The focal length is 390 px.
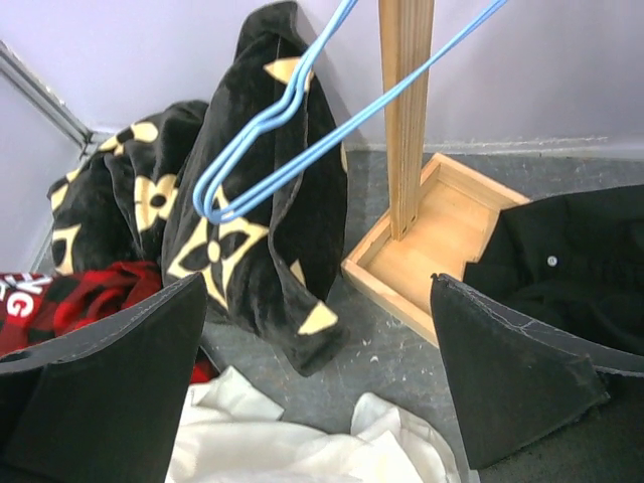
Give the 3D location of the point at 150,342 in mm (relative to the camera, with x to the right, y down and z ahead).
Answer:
(-44, 26, 101)

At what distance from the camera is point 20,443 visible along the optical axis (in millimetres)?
61

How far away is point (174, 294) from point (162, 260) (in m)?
0.431

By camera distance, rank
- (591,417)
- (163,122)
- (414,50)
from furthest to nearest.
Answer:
(163,122)
(414,50)
(591,417)

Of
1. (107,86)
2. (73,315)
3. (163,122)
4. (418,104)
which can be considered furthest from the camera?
(107,86)

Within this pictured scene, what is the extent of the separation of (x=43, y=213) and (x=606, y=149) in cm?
102.2

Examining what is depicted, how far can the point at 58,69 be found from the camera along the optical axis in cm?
68.0

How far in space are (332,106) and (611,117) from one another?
41.0 centimetres

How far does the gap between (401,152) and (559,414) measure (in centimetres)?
35.3

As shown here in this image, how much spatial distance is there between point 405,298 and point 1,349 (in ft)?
1.746

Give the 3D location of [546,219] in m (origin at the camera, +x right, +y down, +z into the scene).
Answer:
(0.284, -0.029, 0.492)

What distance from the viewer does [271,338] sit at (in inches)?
18.35

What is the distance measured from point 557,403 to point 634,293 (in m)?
0.418

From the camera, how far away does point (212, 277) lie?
490 millimetres

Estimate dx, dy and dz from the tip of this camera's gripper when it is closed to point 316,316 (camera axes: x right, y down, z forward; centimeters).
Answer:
(-0.4, 6.6, 29.2)

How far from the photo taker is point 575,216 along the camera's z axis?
1.521ft

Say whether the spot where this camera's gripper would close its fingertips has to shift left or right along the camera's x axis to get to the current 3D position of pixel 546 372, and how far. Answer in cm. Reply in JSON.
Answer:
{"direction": "right", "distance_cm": 4.5}

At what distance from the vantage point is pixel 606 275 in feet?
1.447

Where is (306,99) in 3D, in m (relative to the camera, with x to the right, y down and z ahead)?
(-0.020, -0.184, 0.501)

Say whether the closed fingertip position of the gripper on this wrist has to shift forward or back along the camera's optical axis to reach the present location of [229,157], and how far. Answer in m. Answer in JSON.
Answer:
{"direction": "forward", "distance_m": 0.052}

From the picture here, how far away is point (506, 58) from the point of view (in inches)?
19.68

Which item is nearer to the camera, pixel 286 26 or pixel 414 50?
pixel 414 50

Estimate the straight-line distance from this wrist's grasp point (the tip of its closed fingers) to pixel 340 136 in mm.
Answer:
141

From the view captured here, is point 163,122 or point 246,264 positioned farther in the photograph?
point 163,122

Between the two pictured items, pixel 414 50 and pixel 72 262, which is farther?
pixel 72 262

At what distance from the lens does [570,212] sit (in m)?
0.469

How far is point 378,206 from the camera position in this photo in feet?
2.078
